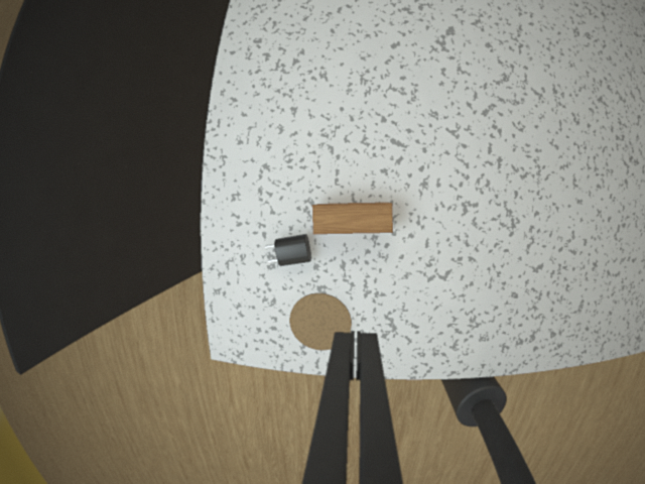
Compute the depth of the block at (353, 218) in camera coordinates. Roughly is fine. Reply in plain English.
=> Measured from the camera, the block at (353, 218) is 0.33 m away.
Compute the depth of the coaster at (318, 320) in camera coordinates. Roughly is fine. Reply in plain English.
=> Measured from the camera, the coaster at (318, 320) is 0.40 m away.
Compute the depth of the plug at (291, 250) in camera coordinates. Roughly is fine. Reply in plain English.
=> Measured from the camera, the plug at (291, 250) is 0.37 m away.
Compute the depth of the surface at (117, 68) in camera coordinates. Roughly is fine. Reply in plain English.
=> Measured from the camera, the surface at (117, 68) is 0.46 m away.
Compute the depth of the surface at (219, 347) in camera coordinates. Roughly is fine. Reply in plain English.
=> Measured from the camera, the surface at (219, 347) is 0.43 m away.
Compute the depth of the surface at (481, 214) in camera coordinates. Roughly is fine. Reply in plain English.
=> Measured from the camera, the surface at (481, 214) is 0.36 m away.
